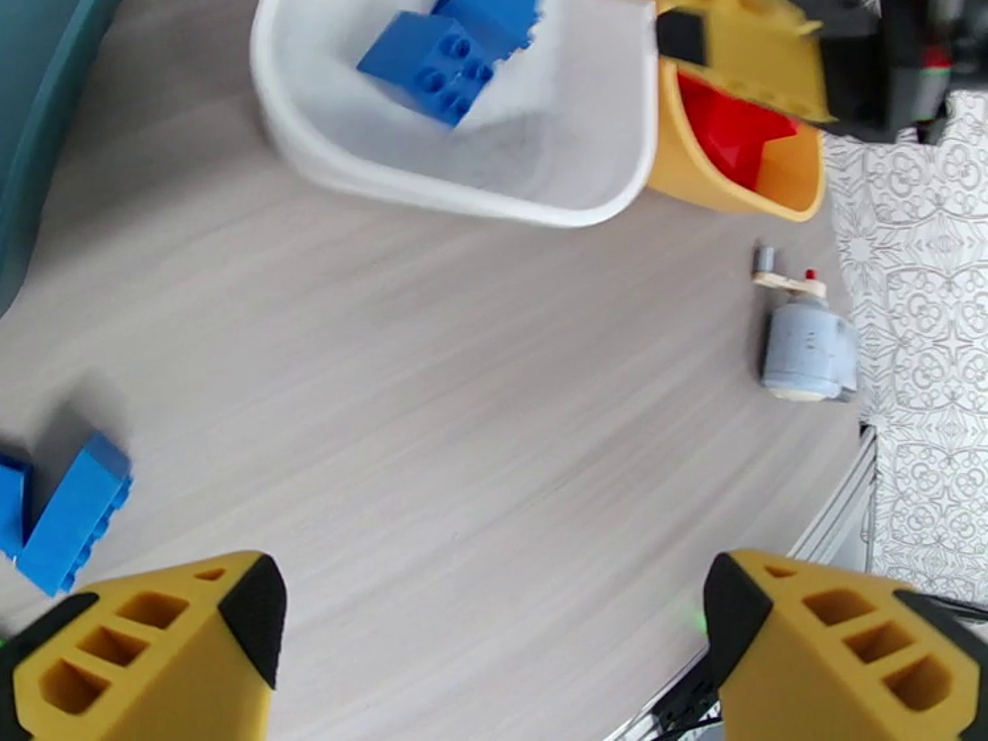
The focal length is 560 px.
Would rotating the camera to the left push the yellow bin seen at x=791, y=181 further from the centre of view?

yes

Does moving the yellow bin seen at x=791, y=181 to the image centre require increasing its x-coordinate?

no

